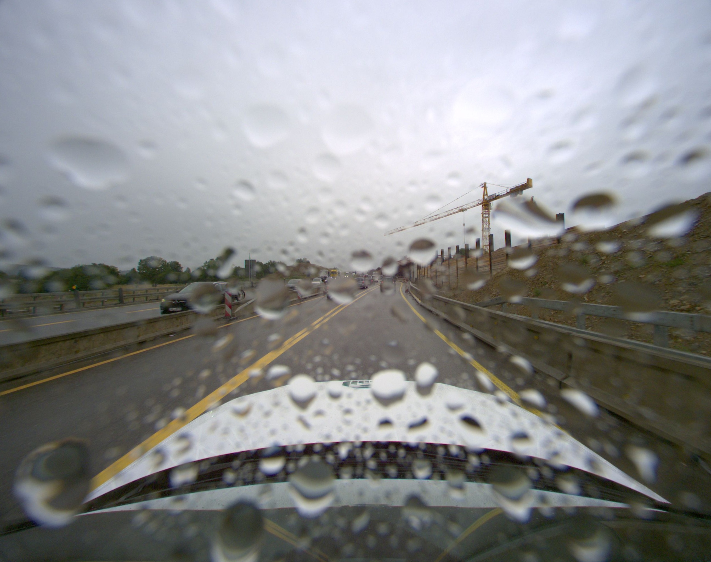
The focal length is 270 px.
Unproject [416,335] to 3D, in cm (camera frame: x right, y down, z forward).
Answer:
(151, 149, 715)

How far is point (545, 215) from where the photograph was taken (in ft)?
143

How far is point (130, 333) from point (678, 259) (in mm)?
15089

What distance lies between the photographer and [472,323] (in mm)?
7314

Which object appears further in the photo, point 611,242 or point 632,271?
point 611,242

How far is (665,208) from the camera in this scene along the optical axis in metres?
10.5

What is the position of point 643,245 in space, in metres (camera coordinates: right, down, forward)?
(10.03, -1.18, 9.44)

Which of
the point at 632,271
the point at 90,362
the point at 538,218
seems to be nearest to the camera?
the point at 90,362

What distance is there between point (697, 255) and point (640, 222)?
14.5 ft

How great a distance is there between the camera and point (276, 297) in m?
16.2

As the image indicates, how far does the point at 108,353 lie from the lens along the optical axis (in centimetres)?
594

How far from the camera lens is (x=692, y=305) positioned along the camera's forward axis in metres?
5.90

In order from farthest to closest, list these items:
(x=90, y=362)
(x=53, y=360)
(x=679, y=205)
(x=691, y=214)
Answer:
(x=679, y=205), (x=691, y=214), (x=90, y=362), (x=53, y=360)

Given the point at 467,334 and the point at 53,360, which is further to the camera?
the point at 467,334

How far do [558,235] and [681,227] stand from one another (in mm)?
11622

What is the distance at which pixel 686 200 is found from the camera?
988cm

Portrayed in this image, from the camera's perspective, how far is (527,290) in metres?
12.6

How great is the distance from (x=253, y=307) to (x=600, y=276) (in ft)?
43.4

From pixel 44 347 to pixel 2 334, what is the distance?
701 cm

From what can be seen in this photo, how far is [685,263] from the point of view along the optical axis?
23.7 ft

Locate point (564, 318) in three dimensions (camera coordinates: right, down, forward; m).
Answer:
(6.57, 1.24, 8.57)

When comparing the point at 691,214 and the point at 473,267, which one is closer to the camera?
the point at 691,214

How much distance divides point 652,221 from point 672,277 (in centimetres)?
489
